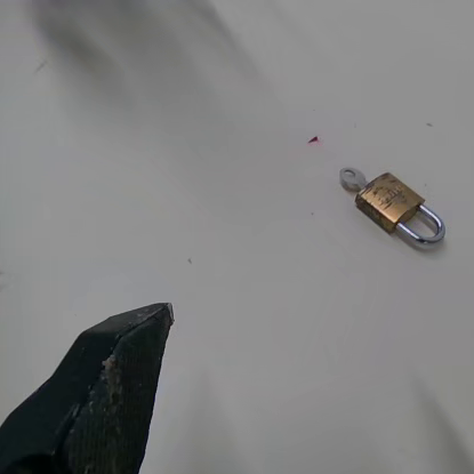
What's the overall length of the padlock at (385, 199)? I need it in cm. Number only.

5.7

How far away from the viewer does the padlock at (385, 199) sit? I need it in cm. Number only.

20.5

